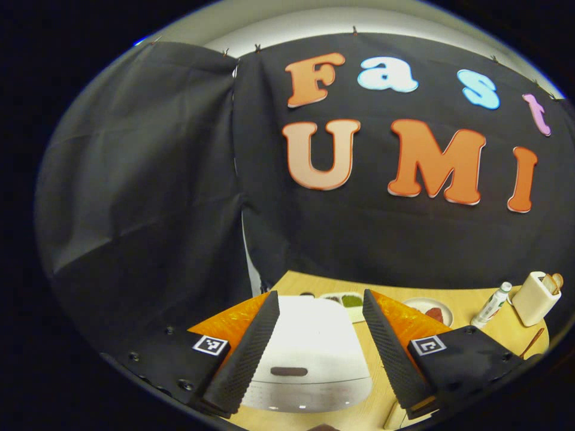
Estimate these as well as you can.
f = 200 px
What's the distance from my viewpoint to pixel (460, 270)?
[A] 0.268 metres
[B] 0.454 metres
B
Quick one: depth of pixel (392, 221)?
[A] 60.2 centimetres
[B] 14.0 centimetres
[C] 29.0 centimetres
A
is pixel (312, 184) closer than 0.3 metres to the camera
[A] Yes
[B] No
B
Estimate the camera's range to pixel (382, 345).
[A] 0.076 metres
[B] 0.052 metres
A
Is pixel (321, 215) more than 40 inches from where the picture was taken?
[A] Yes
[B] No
B
